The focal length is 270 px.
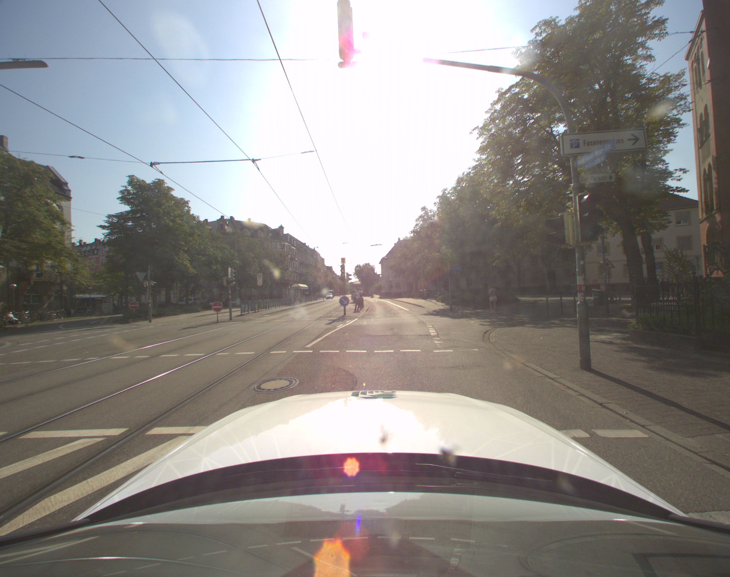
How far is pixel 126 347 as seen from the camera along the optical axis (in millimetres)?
9141

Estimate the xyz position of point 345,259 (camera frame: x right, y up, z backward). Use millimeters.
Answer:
(-1652, 1798, -18189)

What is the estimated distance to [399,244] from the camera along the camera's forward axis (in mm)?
76035

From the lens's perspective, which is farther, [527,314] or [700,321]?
[527,314]

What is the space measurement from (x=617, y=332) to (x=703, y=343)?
2498mm

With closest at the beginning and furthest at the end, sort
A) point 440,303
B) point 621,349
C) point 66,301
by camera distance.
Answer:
point 621,349 < point 440,303 < point 66,301

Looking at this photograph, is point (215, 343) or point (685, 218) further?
point (685, 218)

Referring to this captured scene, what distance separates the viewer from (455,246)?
77.1 feet

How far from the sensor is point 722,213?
902 cm

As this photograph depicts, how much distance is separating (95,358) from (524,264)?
56.0m

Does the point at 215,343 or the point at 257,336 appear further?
the point at 257,336

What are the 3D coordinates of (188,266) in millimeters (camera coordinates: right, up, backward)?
(-17969, 1968, -26988)

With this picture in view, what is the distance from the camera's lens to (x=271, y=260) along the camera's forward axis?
4820 cm

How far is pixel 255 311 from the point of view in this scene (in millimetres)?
24321

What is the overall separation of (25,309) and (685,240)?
259 feet

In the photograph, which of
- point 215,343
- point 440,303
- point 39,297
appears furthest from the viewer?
point 39,297

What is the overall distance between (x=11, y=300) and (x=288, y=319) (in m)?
36.0

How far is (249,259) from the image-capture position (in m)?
42.6

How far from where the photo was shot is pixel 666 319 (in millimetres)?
5991

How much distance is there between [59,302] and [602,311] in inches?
2298

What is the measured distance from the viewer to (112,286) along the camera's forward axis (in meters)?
39.2

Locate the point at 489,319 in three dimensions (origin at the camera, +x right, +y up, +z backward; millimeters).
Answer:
(5795, -1532, -13217)

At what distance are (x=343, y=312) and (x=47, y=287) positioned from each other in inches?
1610
